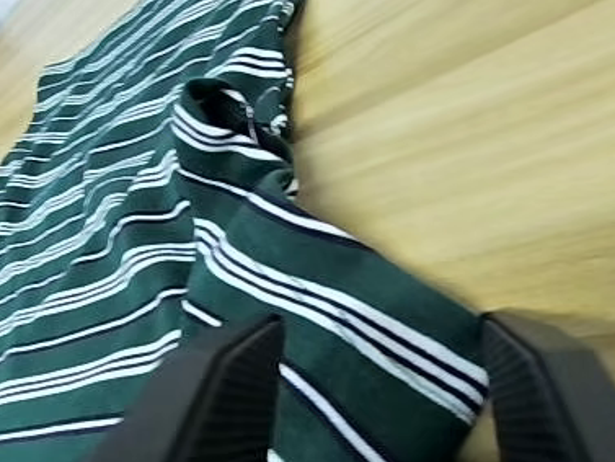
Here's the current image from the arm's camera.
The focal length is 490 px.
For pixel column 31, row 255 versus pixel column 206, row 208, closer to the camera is pixel column 206, row 208.
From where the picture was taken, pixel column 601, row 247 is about 92 mm away.
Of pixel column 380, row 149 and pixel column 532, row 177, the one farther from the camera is pixel column 380, row 149.
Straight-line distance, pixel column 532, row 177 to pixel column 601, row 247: 25 mm.
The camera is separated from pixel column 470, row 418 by 92 mm.
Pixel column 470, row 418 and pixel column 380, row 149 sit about 84 mm from each other.
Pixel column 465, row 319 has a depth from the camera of 101 mm.
